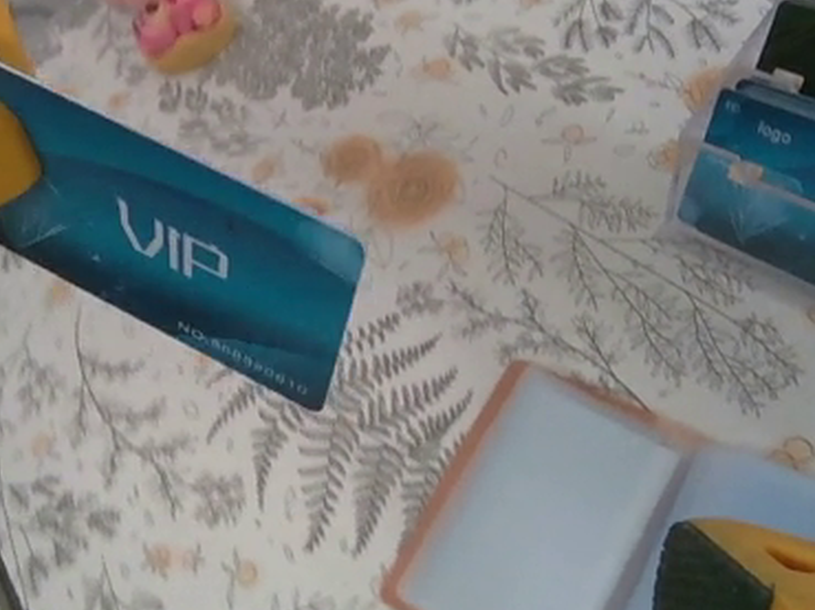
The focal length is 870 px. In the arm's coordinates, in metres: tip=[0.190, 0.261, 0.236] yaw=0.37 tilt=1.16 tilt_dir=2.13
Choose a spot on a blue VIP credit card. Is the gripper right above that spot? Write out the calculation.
Blue VIP credit card: pixel (166, 263)
Where the gripper would land: below the picture
Gap right in the picture ≈ -0.033 m
Gap up in the picture ≈ 0.058 m
Picture right, in the arm's axes = (cos(yaw), sin(yaw)) = (cos(0.37), sin(0.37)) = (0.932, 0.362)
Picture up, in the arm's axes = (-sin(yaw), cos(yaw)) = (-0.362, 0.932)
Move = gap right · picture right + gap up · picture up = -0.033 · (0.932, 0.362) + 0.058 · (-0.362, 0.932) = (-0.052, 0.042) m
Goal = tip + move = (0.190, 0.261) + (-0.052, 0.042) = (0.138, 0.303) m
Distance to move = √((-0.052)² + 0.042²) = 0.067 m
Lined up (within 0.02 m)? 0.067 ≥ 0.02, so no
